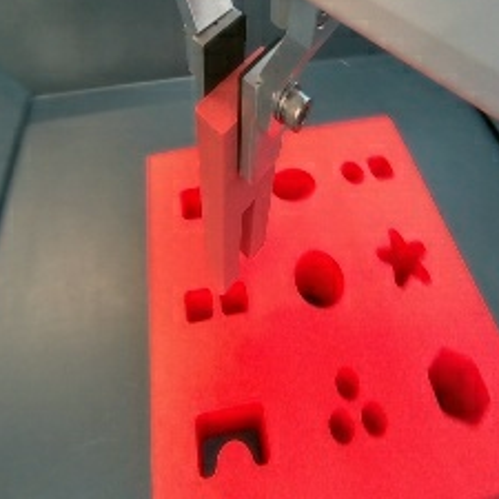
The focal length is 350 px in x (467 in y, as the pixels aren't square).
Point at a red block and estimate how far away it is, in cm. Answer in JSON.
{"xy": [358, 353], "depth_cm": 22.1}
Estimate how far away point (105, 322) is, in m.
0.289
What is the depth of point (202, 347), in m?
0.226
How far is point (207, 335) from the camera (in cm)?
23.0
